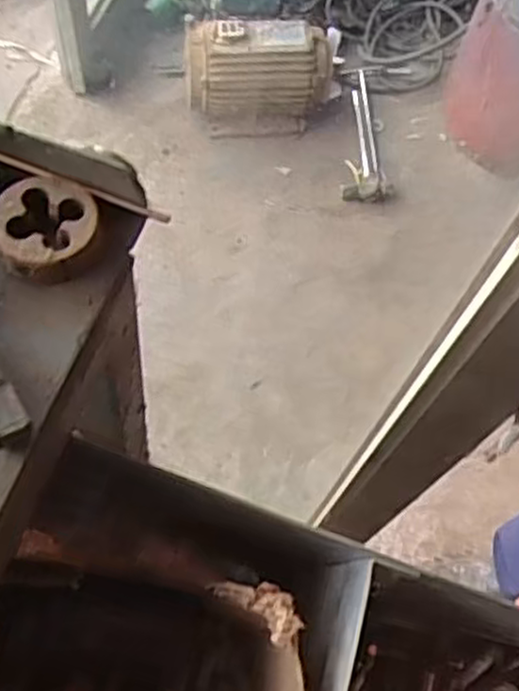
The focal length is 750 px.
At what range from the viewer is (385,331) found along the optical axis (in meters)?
1.308

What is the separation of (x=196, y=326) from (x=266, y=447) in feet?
0.784

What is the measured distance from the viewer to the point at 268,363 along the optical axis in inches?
49.97

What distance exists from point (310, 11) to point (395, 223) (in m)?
0.464

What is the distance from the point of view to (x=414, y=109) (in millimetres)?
1501

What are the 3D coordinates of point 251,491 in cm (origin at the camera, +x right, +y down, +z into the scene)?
(-1.2, 22.7, 116.3)

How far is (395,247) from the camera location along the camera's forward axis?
1371 mm

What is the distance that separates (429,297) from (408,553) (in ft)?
1.463

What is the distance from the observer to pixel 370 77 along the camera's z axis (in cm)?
151.3

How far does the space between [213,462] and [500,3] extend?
0.860 metres

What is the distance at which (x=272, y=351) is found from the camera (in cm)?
128.0

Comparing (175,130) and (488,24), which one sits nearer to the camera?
(488,24)

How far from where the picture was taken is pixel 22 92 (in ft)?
4.798

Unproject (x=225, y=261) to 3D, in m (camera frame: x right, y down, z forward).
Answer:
(-0.060, -0.148, 1.323)

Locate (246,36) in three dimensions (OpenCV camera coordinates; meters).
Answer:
(-0.024, -0.542, 1.321)

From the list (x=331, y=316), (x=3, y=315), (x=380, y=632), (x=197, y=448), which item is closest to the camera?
(x=3, y=315)

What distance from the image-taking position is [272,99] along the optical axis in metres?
1.368

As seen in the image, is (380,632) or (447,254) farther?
(447,254)

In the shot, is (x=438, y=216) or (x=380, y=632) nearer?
(x=380, y=632)

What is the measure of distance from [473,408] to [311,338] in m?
0.798

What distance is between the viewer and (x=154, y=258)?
1294 mm

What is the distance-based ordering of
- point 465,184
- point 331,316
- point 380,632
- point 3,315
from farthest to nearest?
1. point 465,184
2. point 331,316
3. point 380,632
4. point 3,315

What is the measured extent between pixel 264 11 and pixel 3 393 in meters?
1.386
